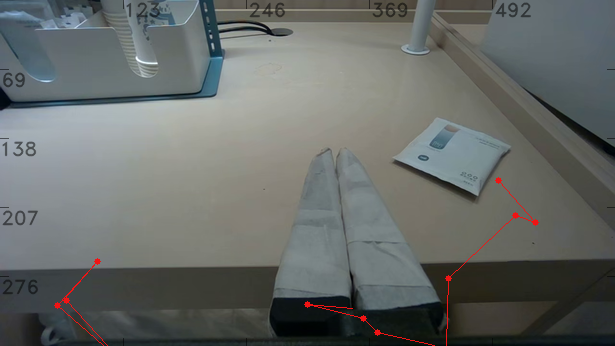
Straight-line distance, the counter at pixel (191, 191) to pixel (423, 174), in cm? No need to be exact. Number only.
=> 26
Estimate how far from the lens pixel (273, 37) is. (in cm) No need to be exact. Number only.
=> 70
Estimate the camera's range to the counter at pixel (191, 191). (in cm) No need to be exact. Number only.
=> 34
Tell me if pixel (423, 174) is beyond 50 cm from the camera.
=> No
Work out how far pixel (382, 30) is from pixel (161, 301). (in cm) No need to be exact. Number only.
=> 70
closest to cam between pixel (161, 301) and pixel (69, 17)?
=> pixel (161, 301)
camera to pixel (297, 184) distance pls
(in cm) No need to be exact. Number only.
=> 35
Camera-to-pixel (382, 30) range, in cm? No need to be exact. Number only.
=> 73
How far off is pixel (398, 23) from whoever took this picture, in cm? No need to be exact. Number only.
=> 77
